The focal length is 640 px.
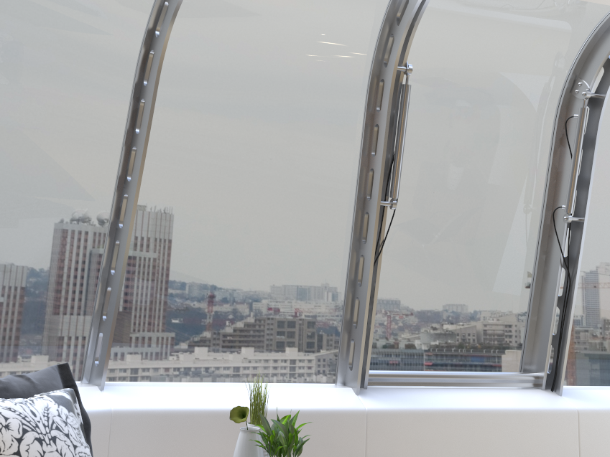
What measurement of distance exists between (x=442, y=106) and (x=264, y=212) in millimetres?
1459

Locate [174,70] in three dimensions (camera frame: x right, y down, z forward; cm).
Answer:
(-83, -100, 404)

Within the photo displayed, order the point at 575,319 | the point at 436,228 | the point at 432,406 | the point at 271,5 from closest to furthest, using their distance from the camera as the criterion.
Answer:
the point at 271,5, the point at 432,406, the point at 436,228, the point at 575,319

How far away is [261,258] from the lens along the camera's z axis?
433cm

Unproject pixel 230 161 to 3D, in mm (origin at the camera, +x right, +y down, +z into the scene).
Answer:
(-490, -439, 4195)

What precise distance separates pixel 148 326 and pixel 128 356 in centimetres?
24

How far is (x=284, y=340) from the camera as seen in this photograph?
445 centimetres

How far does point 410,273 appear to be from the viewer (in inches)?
180

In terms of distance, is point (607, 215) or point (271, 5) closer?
point (271, 5)

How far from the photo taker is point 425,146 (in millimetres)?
4445

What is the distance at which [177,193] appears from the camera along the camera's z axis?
13.6ft

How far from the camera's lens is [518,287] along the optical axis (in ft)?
15.6

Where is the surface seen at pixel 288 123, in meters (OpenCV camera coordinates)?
(-0.11, -0.70, 4.23)

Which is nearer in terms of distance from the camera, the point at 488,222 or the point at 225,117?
the point at 225,117

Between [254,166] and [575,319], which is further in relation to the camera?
[575,319]

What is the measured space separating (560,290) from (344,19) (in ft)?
8.58

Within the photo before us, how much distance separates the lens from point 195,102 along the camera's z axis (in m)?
4.10

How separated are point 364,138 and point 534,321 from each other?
1.93 metres

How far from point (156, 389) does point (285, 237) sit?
1.27 meters

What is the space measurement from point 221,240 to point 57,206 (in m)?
1.03

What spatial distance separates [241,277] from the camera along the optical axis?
4326 millimetres

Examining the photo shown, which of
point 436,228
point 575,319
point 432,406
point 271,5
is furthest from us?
point 575,319

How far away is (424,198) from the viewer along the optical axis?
4.50 metres
